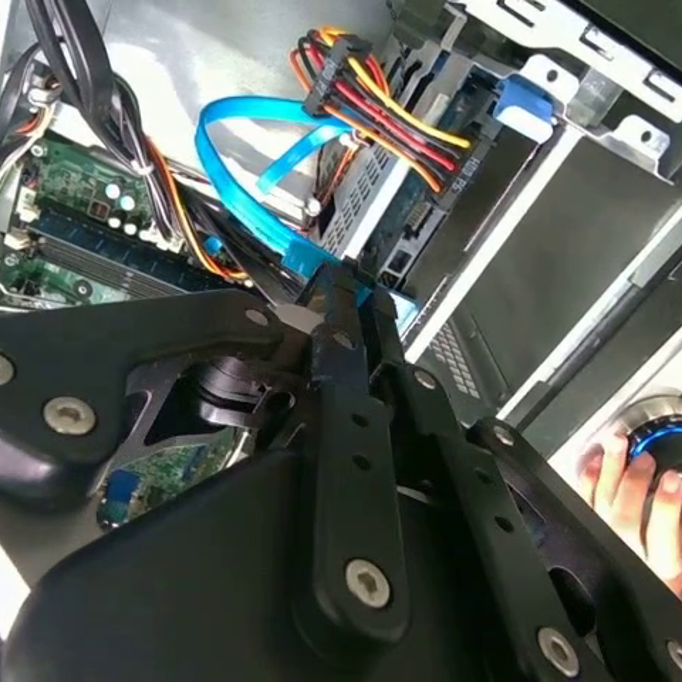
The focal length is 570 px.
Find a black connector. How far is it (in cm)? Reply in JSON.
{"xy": [348, 49], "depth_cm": 15.8}
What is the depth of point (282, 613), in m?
0.063
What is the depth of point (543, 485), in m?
0.107
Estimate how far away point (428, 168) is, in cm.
17.1
